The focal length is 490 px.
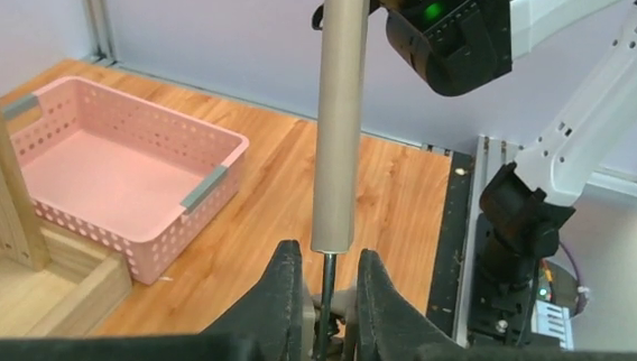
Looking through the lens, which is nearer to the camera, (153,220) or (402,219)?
(153,220)

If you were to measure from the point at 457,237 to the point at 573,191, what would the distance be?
197 millimetres

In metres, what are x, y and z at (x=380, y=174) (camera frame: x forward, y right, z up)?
(0.726, 0.094, 0.009)

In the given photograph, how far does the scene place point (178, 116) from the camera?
642 millimetres

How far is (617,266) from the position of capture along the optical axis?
62.1 cm

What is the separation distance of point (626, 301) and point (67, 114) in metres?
0.782

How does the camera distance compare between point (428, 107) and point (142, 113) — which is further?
point (428, 107)

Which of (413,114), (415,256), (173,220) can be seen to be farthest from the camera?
(413,114)

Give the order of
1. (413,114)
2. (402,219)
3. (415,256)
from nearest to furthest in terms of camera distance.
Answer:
(415,256), (402,219), (413,114)

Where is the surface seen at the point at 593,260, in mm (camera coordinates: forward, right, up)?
(627, 369, -107)

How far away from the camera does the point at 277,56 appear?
868 mm

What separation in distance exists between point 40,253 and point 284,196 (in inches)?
11.52

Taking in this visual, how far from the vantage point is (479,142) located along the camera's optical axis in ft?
2.691

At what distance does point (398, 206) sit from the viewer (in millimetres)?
675

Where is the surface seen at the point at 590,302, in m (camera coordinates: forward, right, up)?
(0.571, 0.333, -0.149)

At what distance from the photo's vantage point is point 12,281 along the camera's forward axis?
1.683ft

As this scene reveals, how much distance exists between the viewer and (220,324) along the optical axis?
8.7 centimetres

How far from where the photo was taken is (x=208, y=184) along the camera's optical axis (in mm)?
542

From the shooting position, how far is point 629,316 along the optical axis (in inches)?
21.95

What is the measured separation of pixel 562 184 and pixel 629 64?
0.121 metres

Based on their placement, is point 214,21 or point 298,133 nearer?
point 298,133

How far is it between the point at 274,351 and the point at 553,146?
1.511ft

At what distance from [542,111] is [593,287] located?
12.32 inches
